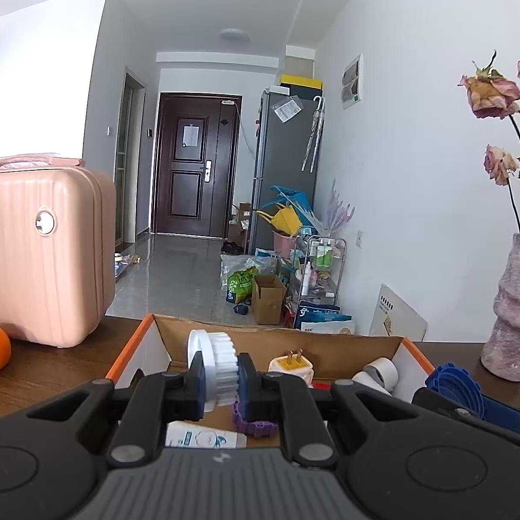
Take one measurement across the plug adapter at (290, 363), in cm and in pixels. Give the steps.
True span ~ 4.7 cm
Opposite edges: (274, 358), (314, 371)
Span in the image = sqrt((314 - 274)**2 + (371 - 358)**2) = 42 px
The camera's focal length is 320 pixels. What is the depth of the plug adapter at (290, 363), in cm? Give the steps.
Distance from the camera = focal length * true span / span in the image = 320 * 4.7 / 42 = 35.8 cm
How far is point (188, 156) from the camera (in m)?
4.474
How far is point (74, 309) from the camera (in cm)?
37.2
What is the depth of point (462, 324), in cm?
80.4
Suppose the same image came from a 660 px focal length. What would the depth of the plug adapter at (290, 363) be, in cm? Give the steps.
Distance from the camera = focal length * true span / span in the image = 660 * 4.7 / 42 = 73.9 cm
